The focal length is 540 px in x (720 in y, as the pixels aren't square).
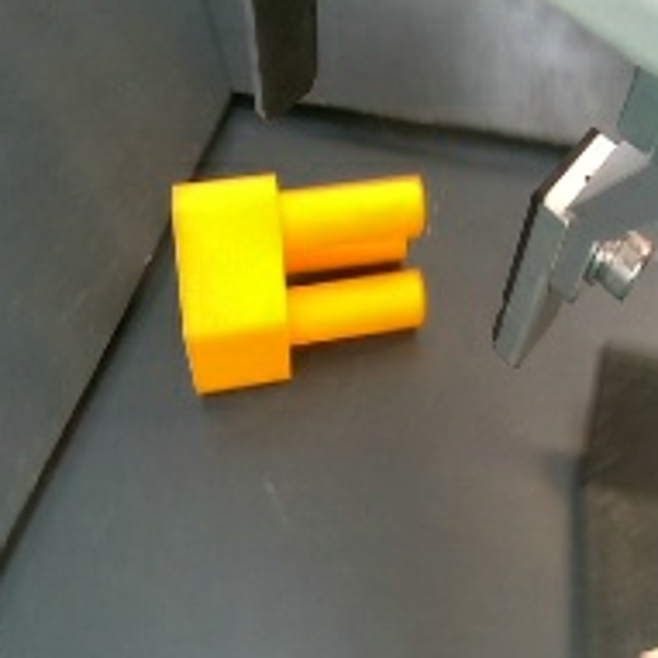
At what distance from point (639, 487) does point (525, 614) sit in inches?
2.19

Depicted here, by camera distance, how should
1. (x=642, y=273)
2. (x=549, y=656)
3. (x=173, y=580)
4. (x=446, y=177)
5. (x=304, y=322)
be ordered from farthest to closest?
(x=446, y=177) → (x=642, y=273) → (x=304, y=322) → (x=173, y=580) → (x=549, y=656)

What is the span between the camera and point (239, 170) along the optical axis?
0.305 m

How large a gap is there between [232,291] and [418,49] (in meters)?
0.163

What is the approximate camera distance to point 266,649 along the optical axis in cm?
19.0

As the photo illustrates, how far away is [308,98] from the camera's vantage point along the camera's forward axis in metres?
0.315

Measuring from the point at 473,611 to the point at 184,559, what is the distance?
107mm

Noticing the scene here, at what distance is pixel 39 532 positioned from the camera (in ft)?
0.711

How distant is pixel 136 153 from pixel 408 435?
17.2 centimetres

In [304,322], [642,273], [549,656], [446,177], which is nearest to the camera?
[549,656]

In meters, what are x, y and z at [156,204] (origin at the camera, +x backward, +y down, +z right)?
(-0.277, -0.048, -0.087)

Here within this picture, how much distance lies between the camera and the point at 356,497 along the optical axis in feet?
0.695

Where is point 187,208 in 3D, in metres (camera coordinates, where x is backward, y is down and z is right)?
(-0.204, -0.034, -0.053)

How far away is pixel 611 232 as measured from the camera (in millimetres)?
101

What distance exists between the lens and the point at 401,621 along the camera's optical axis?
0.190 m

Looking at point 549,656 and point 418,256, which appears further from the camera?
point 418,256

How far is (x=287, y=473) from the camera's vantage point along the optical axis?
21.9 centimetres

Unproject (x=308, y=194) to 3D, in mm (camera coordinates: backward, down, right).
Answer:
(-219, -41, -8)

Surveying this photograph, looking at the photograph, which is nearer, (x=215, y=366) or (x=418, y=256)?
(x=215, y=366)

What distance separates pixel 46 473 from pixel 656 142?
0.232 meters

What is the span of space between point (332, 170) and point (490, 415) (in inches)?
5.41

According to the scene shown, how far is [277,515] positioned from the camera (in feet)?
0.694

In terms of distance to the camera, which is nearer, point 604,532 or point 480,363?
point 604,532
